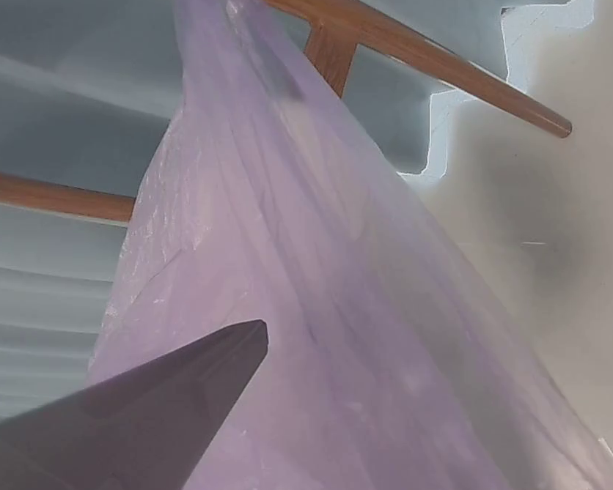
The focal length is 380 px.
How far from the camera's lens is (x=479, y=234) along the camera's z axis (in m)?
0.54

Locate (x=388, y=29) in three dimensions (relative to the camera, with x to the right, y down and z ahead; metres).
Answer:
(0.042, -0.122, 0.190)

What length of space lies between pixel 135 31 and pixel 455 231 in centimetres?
51.2

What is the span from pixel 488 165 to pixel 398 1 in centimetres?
30.6

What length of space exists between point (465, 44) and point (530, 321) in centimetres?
38.9

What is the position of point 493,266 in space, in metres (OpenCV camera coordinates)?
(0.266, 0.041, 0.519)

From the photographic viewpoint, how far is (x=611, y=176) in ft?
1.19

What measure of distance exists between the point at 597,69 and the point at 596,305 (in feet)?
1.05

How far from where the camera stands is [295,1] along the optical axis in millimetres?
169

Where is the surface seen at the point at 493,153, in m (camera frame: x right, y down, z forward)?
(0.279, -0.132, 0.514)

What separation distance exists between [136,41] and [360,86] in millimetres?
273

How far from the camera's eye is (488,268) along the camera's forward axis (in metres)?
0.53

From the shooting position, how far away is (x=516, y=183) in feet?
1.58

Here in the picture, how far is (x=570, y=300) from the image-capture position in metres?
0.42

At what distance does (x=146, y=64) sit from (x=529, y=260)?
53.1cm

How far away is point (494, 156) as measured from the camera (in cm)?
51.3

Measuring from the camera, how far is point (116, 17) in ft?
1.13

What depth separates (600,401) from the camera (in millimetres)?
384
